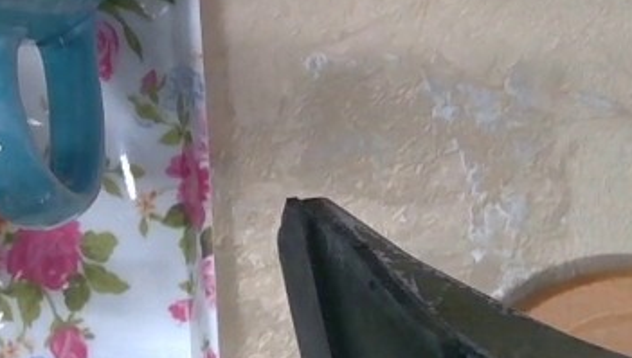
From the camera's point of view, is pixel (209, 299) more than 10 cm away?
Yes
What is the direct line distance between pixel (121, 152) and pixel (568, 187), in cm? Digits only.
12.4
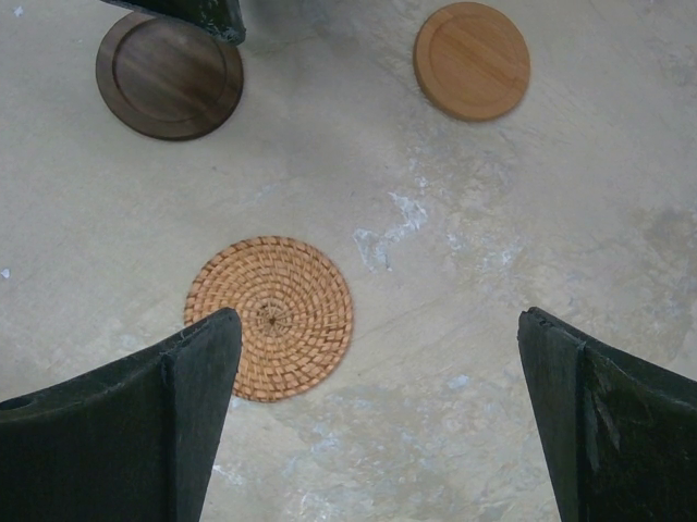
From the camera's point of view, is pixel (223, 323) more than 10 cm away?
Yes
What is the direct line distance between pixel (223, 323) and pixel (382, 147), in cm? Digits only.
23.0
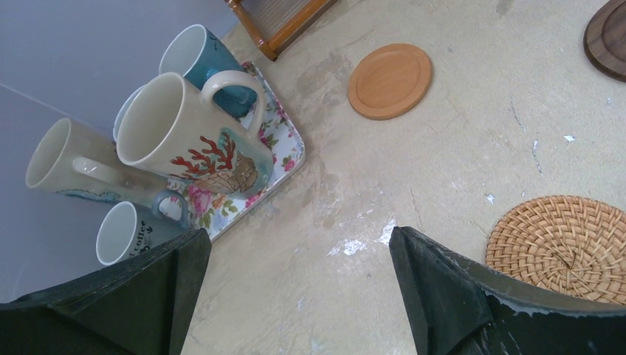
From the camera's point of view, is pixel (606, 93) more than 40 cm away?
No
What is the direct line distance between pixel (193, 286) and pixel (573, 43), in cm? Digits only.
32.9
